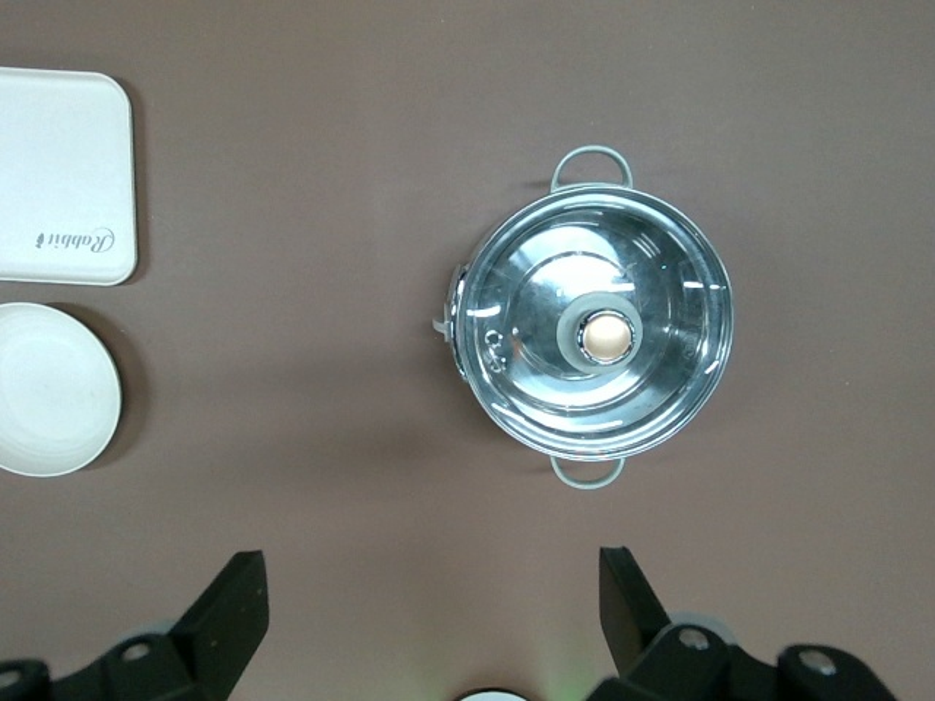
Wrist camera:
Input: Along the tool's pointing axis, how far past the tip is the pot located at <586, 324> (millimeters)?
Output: 293 millimeters.
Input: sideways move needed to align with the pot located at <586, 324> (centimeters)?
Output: Right 10.5 centimeters.
